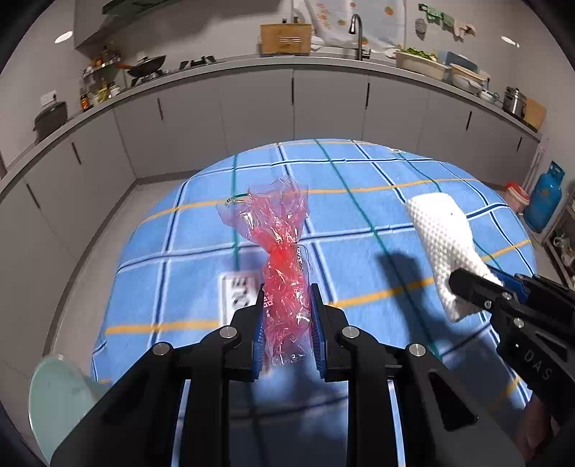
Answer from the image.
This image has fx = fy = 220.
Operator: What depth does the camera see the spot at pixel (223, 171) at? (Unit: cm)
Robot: approx. 33.0 cm
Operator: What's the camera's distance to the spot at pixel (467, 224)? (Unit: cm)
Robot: approx. 13.2 cm
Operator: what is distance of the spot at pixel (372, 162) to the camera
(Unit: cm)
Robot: approx. 35.9 cm
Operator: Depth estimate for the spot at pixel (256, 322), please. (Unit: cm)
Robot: approx. 8.8 cm
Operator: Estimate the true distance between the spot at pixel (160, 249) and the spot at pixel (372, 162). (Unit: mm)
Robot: approx. 355 mm
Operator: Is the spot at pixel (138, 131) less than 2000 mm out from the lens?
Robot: yes
